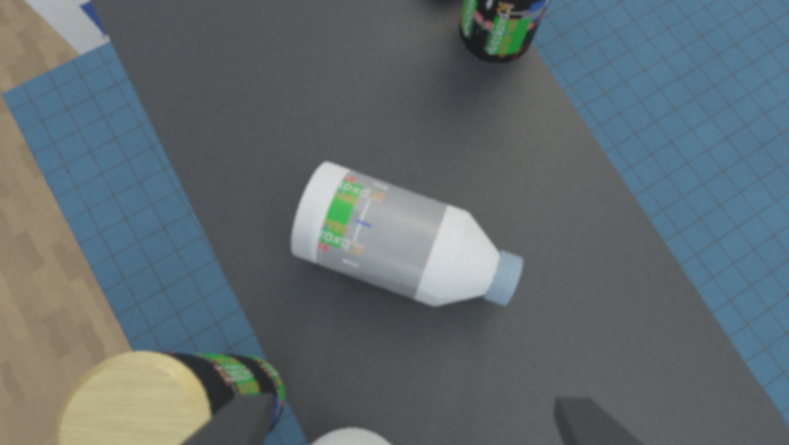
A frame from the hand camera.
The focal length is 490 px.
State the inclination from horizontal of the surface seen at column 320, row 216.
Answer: Approximately 17 degrees
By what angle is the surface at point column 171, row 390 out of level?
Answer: Approximately 1 degree
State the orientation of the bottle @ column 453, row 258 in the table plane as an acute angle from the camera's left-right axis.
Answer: Approximately 20 degrees
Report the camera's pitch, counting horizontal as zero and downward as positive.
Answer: Approximately 74 degrees
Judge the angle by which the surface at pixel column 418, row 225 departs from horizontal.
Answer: Approximately 10 degrees
